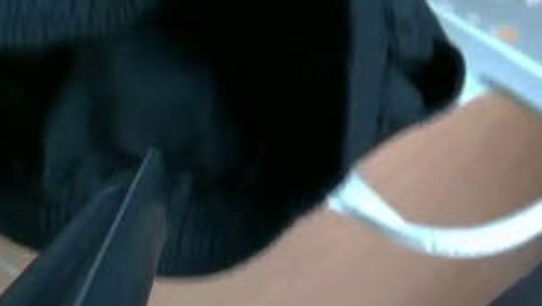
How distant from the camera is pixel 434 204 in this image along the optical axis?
74.1 cm

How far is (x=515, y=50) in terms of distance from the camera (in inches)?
13.62

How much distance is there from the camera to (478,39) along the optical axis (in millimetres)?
359

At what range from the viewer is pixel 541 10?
0.347 meters

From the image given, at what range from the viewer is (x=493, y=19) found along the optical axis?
0.374m

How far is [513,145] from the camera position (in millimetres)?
746

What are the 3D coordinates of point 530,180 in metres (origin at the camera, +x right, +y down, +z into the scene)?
(0.352, 0.036, 0.774)

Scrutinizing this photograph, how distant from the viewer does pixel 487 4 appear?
38.3 cm

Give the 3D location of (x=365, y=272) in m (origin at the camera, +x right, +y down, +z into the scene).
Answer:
(0.121, 0.152, 0.745)

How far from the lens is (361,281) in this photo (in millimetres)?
748

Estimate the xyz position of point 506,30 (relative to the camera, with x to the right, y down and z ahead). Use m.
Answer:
(0.146, -0.076, 0.363)

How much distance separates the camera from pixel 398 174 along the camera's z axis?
70.8 centimetres

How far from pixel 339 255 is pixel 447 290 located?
19.4 cm
